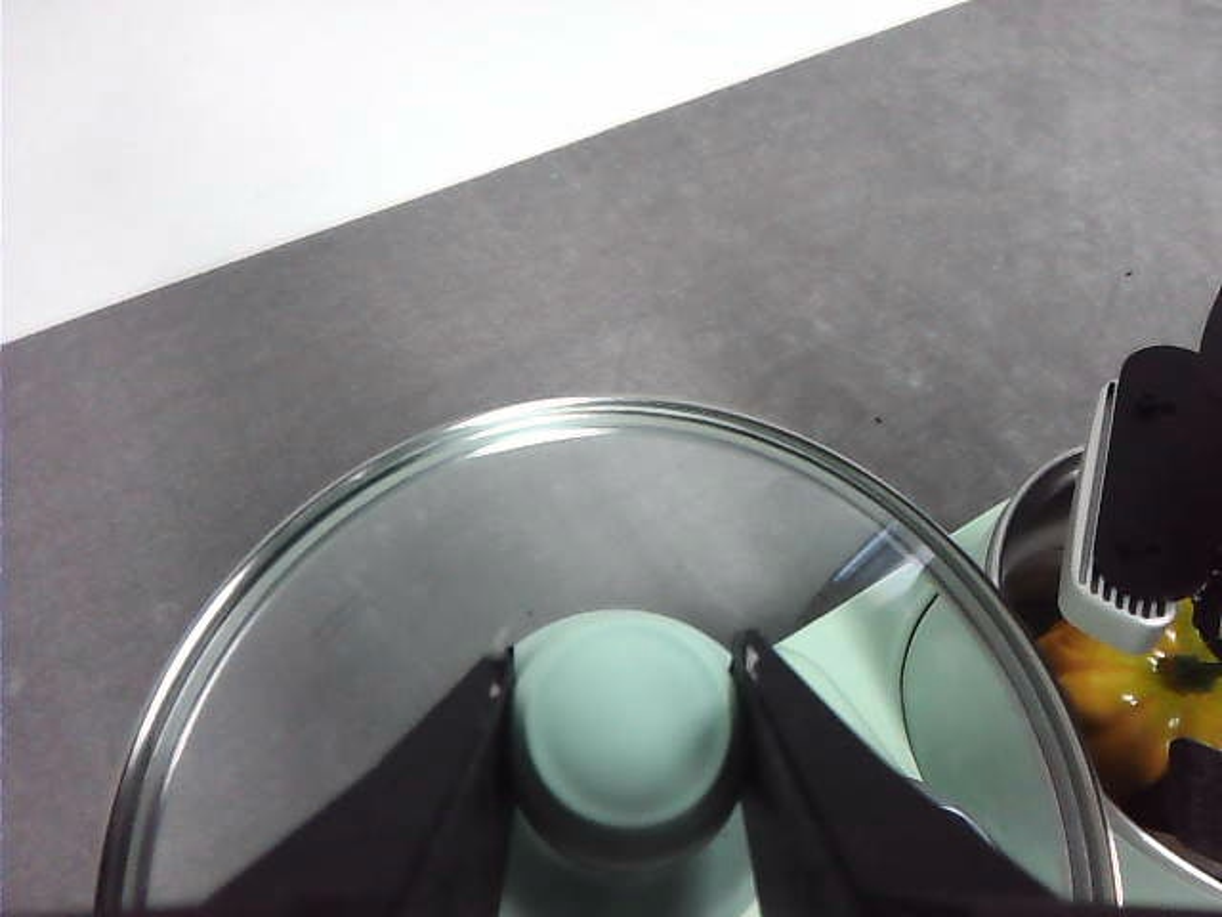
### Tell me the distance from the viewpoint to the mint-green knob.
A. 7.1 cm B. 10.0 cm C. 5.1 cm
B

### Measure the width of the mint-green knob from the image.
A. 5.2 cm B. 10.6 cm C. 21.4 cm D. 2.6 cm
D

